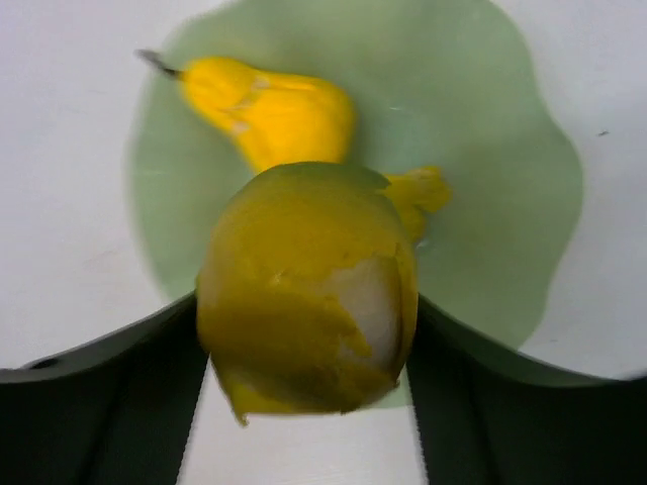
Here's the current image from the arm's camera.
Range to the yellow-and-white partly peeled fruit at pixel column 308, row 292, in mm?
approximately 95 mm

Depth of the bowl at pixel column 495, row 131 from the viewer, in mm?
approximately 188 mm

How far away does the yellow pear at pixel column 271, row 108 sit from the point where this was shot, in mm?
approximately 190 mm

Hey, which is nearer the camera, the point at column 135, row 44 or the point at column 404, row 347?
the point at column 404, row 347

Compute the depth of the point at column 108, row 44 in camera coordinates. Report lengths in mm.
approximately 265 mm

